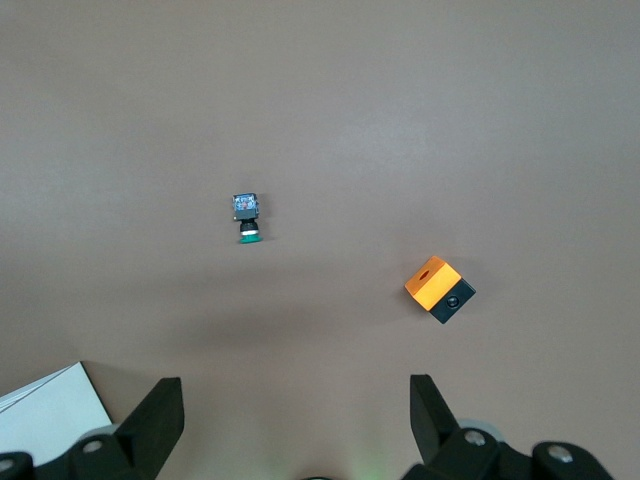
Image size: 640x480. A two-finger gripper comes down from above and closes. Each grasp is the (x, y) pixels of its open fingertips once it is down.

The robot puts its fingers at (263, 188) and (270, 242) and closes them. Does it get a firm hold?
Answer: No

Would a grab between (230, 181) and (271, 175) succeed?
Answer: No

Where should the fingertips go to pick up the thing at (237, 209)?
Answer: [[233, 219], [266, 215]]

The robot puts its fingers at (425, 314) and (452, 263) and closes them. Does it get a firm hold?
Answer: Yes

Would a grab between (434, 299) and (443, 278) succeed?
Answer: No

